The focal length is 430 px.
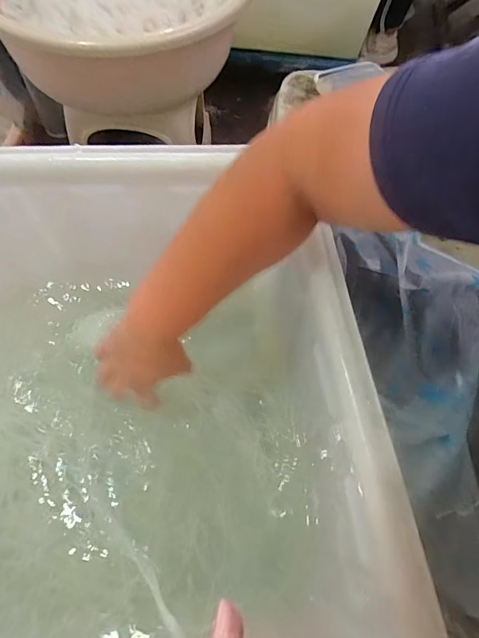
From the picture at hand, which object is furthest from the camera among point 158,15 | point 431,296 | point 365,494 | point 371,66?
point 371,66

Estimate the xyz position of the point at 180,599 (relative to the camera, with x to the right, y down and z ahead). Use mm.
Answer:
(-64, 303, 468)

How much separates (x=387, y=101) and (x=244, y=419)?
41.7 cm

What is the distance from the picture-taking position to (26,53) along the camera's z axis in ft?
1.910

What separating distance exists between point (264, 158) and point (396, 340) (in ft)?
0.710

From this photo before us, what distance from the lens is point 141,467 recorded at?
536 mm

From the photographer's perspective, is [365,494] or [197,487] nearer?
[365,494]

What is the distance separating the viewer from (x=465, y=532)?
38.5cm

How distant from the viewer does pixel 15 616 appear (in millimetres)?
454

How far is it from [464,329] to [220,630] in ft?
1.065

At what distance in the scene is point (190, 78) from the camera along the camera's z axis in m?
0.668

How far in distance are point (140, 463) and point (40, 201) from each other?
0.336 meters

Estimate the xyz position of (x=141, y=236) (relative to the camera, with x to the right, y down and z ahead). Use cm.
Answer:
(-12.7, -10.7, 55.3)

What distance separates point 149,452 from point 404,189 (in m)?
0.435

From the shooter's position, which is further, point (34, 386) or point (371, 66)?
point (371, 66)

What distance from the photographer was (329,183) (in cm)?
29.2

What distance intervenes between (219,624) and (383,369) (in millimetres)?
265

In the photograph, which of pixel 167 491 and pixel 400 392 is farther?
pixel 167 491

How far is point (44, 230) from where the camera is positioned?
20.74 inches

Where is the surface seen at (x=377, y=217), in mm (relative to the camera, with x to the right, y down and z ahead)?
(91, -68, 286)

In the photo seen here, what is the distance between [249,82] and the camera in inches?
41.59

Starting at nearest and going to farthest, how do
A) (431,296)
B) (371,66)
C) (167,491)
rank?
(431,296) < (167,491) < (371,66)

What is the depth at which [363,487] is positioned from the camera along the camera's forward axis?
33.5cm
